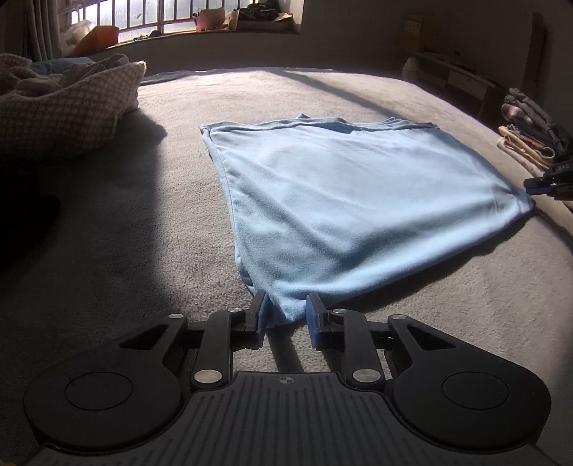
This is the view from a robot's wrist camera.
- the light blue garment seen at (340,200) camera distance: 24cm
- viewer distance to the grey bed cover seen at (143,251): 19cm
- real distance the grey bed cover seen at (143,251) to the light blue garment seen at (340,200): 18cm
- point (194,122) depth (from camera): 38cm
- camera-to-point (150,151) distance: 31cm
